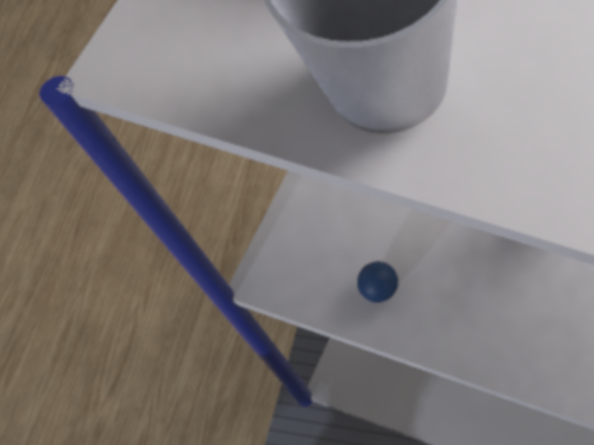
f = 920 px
Looking at this photo, what's the depth of the point at (266, 396)?
A: 20.3 cm
B: 178.5 cm
C: 41.9 cm
D: 86.5 cm
B
For this image, is the camera closer to the point at (537, 430) or not, when compared with the ball at pixel (378, 281)?
A: No
B: Yes
A
Determine the distance from the ball at pixel (378, 281) to the point at (567, 437).
A: 36.8 cm
B: 385.4 cm
C: 80.5 cm
D: 176.1 cm
A
is the point at (517, 75) behind the point at (225, 164) depth-wise
A: No
B: Yes
A
How far does the point at (567, 437) lie from the point of view of this shot?
A: 36.1 cm
B: 58.5 cm
C: 154.1 cm
D: 95.0 cm
D
Distance of the point at (517, 75) relative to the point at (43, 21)?
A: 122.3 cm
B: 205.0 cm
B
Looking at this photo, what's the depth of the point at (344, 384)?
A: 216.6 cm
B: 950.7 cm
C: 453.8 cm
D: 103.4 cm
D
